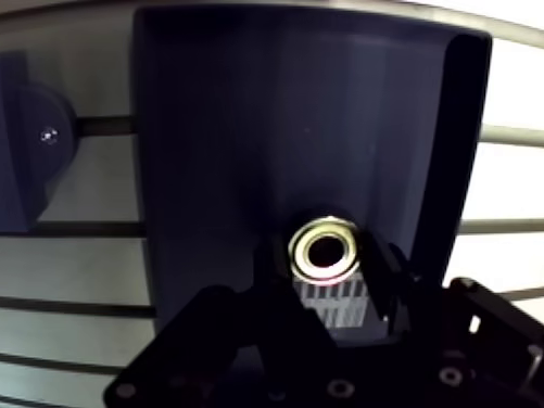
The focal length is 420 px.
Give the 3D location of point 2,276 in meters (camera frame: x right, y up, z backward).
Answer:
(-0.148, -0.040, -0.192)

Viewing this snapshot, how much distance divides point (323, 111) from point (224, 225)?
64mm

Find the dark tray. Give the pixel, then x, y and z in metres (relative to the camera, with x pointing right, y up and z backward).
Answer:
[230, 131], at (-0.016, 0.029, -0.163)

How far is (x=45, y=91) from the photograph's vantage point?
147 millimetres

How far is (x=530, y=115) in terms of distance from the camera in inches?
6.82

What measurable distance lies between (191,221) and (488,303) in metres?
0.12

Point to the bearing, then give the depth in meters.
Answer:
(327,247), 0.181 meters

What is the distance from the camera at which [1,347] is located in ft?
0.71

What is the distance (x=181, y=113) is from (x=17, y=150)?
7.0 centimetres

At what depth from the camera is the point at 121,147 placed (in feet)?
0.55

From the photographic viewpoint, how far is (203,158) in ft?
0.55

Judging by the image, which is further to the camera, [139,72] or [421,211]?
[421,211]

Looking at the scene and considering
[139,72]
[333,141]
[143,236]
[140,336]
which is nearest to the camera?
[139,72]

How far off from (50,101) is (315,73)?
0.11 meters

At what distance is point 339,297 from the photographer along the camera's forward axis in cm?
20.2

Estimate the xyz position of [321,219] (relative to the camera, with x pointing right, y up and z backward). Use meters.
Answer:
(0.021, -0.007, -0.175)

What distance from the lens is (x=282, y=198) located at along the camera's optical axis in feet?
0.58

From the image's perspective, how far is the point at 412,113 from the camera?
0.16 meters

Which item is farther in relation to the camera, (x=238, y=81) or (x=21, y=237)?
(x=21, y=237)
